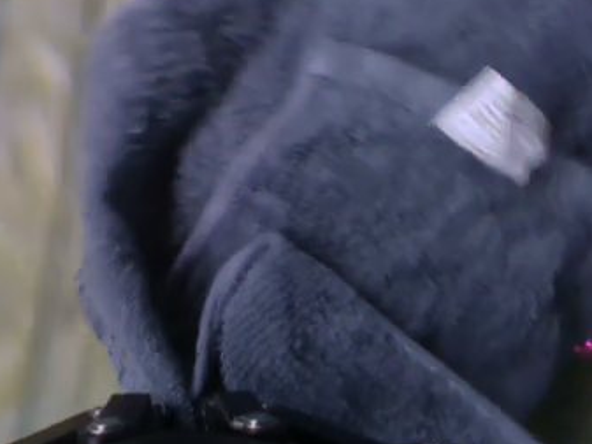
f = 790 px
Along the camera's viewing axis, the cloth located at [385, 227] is 249 mm out.
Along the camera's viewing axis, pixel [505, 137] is 254 mm out.
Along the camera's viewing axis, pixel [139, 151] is 252 mm out.
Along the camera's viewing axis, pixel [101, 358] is 310 mm out.
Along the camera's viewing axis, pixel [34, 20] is 305 mm out.
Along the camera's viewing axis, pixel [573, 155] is 268 mm out.
